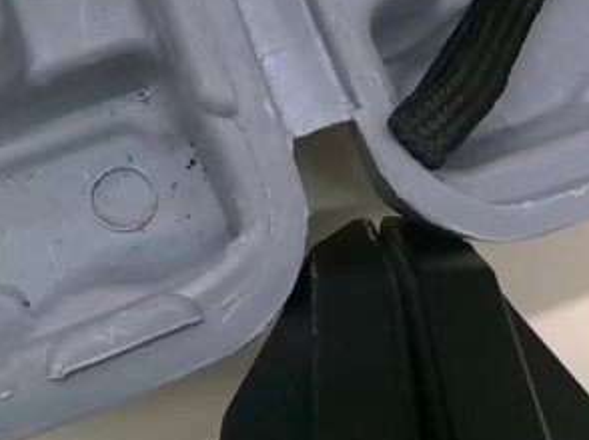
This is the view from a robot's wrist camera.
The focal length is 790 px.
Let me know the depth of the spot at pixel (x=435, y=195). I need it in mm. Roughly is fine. 86 mm
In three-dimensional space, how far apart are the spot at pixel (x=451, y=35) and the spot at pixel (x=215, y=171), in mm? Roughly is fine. 35 mm
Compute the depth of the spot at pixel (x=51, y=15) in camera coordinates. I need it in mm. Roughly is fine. 94 mm
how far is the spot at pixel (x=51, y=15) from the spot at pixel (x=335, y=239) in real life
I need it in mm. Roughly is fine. 43 mm
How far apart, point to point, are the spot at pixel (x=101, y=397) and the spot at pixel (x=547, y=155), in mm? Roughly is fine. 55 mm
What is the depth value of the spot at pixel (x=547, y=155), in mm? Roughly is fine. 89 mm
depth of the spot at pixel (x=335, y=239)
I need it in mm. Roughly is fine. 91 mm
